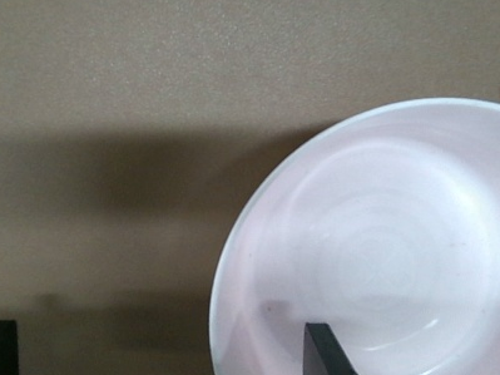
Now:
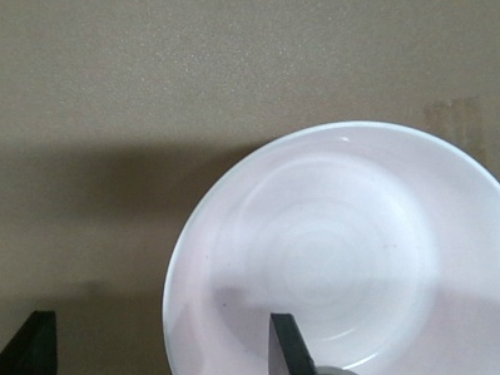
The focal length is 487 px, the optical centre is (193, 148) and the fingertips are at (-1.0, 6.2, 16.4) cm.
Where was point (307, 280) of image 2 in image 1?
[363, 282]
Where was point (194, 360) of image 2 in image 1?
out of view
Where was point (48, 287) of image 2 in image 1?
[71, 288]
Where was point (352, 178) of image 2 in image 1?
[417, 167]
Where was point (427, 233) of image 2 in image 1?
out of view
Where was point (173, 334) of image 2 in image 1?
[227, 350]
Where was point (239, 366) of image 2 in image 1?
out of view
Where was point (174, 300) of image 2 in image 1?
[224, 309]
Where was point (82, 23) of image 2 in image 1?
out of view
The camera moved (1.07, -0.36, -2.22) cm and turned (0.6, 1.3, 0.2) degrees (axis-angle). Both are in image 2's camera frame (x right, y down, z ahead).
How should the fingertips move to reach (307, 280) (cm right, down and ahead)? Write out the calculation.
Match in image 1: (363, 282)
Lens distortion: small
Corrected for the turn = (363, 282) rotated by (-0.6, -1.3, -0.2) degrees = (352, 286)
Disparity in x = 352 - 307 = 45 px
Pixels from centre = 352 - 193 = 159 px
Depth = (focal length * move right - pixels from centre * move ahead) / disparity = (487 * 1.07 - 159 * (-2.22)) / 45 = (521.09 - (-352.98)) / 45 = 874.07 / 45 = 19.4 cm
Right of the camera = (x - centre x) * depth / focal length = (307 - 193) * 19.4 / 487 = 4.5 cm
Down from the camera = (y - centre y) * depth / focal length = (280 - 148) * 19.4 / 487 = 5.3 cm
From the fingertips = (right, down, depth) - fingertips = (4.5, 5.3, 19.4) - (-1.0, 6.2, 16.4) = (5.5, -0.9, 3.0) cm
Between the fingers? no
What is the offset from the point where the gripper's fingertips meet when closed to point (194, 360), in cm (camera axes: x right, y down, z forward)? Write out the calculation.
Match in image 1: out of view, so can't triangulate
Estimated depth ≈ 16.6 cm
Right of the camera = (x - centre x) * depth / focal length = (194 - 193) * 16.6 / 487 = 0.0 cm
Down from the camera = (y - centre y) * depth / focal length = (360 - 148) * 16.6 / 487 = 7.2 cm
From the fingertips = (right, down, depth) - fingertips = (0.0, 7.2, 16.6) - (-1.0, 6.2, 16.4) = (1.0, 1.0, 0.2) cm
Between the fingers? maybe
